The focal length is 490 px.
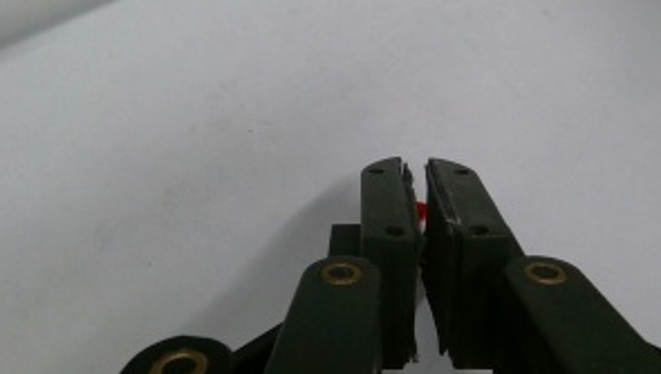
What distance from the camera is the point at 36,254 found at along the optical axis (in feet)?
0.323

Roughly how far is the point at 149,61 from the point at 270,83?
28 mm

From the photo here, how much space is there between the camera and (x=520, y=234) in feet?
0.390

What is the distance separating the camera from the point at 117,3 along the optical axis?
5.02 inches

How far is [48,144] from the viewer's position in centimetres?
10.9

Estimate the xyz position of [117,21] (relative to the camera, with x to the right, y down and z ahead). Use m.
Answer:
(-0.051, -0.040, 0.125)

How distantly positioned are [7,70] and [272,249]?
7.0 centimetres

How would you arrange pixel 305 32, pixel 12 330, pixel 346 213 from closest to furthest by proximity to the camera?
pixel 12 330 → pixel 346 213 → pixel 305 32

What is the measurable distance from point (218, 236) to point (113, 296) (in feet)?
0.074

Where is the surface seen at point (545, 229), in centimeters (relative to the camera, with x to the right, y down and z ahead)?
(5.6, 1.1, 12.1)

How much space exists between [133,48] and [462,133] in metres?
0.085

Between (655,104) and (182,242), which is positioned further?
(655,104)

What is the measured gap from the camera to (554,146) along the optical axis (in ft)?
0.438

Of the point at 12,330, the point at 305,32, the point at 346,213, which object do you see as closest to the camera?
the point at 12,330

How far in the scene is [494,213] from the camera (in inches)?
3.19

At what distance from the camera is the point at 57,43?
0.120m

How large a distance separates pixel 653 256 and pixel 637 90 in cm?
5.9

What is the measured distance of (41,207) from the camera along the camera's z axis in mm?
102

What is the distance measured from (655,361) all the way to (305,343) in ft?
0.137

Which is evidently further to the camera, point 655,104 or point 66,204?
point 655,104

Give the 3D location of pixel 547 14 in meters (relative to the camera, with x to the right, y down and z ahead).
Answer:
(0.073, -0.058, 0.158)

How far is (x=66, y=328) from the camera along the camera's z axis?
0.094 m
